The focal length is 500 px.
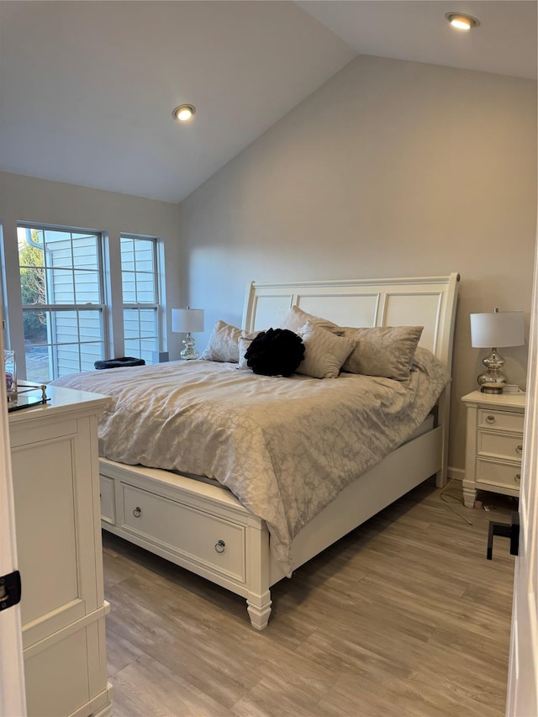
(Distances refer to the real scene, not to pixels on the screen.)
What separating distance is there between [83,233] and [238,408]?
315cm

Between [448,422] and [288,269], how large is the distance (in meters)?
1.91

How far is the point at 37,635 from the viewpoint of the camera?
132cm

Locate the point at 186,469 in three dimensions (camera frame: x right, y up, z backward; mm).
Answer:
(-380, -509, -2309)

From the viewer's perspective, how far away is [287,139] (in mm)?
4434

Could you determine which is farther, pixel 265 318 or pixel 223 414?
pixel 265 318

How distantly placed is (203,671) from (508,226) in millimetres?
3097

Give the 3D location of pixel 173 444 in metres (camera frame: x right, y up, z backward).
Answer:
(-0.45, -0.40, -2.35)

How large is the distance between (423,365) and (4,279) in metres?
3.18

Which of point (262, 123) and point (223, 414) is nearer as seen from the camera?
point (223, 414)

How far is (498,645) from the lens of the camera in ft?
6.33

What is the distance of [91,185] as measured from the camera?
4.46 meters

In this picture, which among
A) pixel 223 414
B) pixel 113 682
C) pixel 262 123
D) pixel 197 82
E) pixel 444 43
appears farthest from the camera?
pixel 262 123

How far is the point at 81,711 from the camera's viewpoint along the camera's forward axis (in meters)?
1.44

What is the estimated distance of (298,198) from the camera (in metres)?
4.39

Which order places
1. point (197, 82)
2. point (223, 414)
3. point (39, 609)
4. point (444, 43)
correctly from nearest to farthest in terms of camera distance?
point (39, 609), point (223, 414), point (444, 43), point (197, 82)

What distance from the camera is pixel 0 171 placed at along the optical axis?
12.6 feet

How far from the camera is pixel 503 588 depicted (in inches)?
90.7

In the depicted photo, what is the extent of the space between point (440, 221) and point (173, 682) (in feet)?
10.6

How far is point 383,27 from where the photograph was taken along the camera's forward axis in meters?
3.14

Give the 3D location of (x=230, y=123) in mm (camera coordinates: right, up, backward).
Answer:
(-327, 2015, -4309)

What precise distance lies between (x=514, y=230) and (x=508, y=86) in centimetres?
92

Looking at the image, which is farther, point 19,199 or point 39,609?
point 19,199
